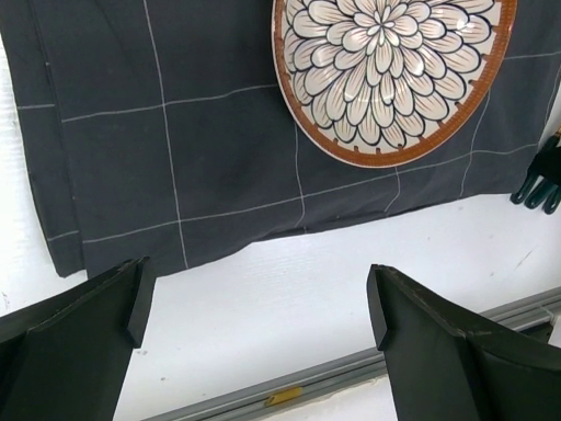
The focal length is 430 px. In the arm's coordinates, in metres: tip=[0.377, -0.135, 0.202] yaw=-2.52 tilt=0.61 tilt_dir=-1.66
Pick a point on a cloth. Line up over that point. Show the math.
Cloth: at (169, 154)
Spot straight below the gripper: (160, 147)
Gap right in the picture ≈ 0.005 m
Gap up in the picture ≈ -0.005 m
Picture right, in the arm's axes = (cos(yaw), sin(yaw)) = (cos(-2.52), sin(-2.52)) = (-0.813, -0.582)
Picture up, in the arm's axes = (-sin(yaw), cos(yaw)) = (0.582, -0.813)
Move = gap right × picture right + gap up × picture up = 0.005 × (-0.813, -0.582) + (-0.005) × (0.582, -0.813) = (-0.007, 0.001) m
Target = tip + move = (0.377, -0.135) + (-0.007, 0.001) = (0.370, -0.134) m
Length of the move = √((-0.007)² + 0.001²) = 0.007 m
Already lined up (within 0.02 m)? 0.007 < 0.02, so yes
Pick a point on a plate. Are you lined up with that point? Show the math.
Plate: at (390, 44)
Spot straight below the gripper: (160, 147)
Gap right in the picture ≈ 0.182 m
Gap up in the picture ≈ 0.065 m
Picture right, in the arm's axes = (cos(yaw), sin(yaw)) = (cos(-2.52), sin(-2.52)) = (-0.813, -0.582)
Picture up, in the arm's axes = (-sin(yaw), cos(yaw)) = (0.582, -0.813)
Move = gap right × picture right + gap up × picture up = 0.182 × (-0.813, -0.582) + 0.065 × (0.582, -0.813) = (-0.110, -0.159) m
Target = tip + move = (0.377, -0.135) + (-0.110, -0.159) = (0.267, -0.294) m
Length of the move = √((-0.110)² + (-0.159)²) = 0.193 m
Lined up (within 0.02 m)? 0.193 ≥ 0.02, so no
